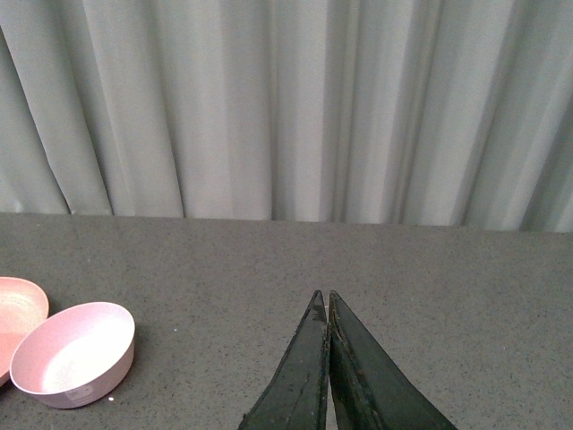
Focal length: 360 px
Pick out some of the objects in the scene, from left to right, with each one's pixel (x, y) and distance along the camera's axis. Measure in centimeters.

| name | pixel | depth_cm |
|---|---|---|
| pink bowl | [23, 305] | 49.0 |
| pink bowl | [77, 356] | 41.9 |
| gray curtain | [424, 112] | 64.2 |

